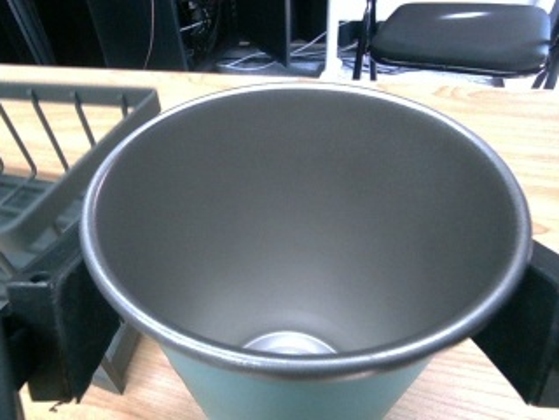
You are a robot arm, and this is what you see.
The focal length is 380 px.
How far is the basket at pixel (x=7, y=97) from where the picture was taken? Measure in mm.
186 mm
Could you estimate how far the point at (x=74, y=361) is from the camera? Measure in mm.
63 mm
Range to the point at (x=227, y=97)? Measure in mm.
102 mm
Taking 86 mm as the threshold, is the point at (x=339, y=268) beyond it from the camera?
yes
Which is farther out, the point at (x=406, y=62) or the cup at pixel (x=304, y=228)?
the point at (x=406, y=62)
Quick check: how far is the cup at pixel (x=304, y=228) from the point at (x=227, y=97)? Measure in mm.
51 mm
what is distance of the point at (x=322, y=189) to the camera
Measure in mm.
120 mm
I need to know: is the point at (x=145, y=49) over 2000 mm from the camera?
no
